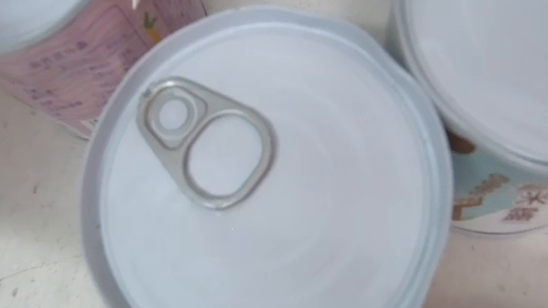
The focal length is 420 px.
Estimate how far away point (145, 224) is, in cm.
8.8
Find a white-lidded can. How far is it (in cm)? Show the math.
Pixel: (268, 192)
Edge pixels: (85, 167), (444, 242)
Size in pixels = sqrt((444 - 85)^2 + (242 - 167)^2) = 367 px
True size ≈ 7.4 cm
Distance from the camera = focal length * true size / size in pixels = 420 * 7.4 / 367 = 8.5 cm
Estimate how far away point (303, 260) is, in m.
0.081
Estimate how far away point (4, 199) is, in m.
0.164
